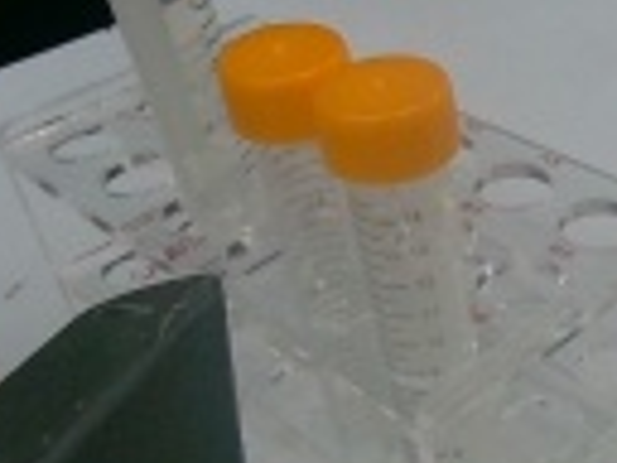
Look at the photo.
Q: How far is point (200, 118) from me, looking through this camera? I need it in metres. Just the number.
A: 0.189
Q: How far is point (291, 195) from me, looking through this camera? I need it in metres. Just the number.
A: 0.176
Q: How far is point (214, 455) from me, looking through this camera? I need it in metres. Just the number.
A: 0.094
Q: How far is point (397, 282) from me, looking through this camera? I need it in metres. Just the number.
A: 0.170
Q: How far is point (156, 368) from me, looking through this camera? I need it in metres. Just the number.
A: 0.087
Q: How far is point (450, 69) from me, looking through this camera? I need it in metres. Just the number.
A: 0.424
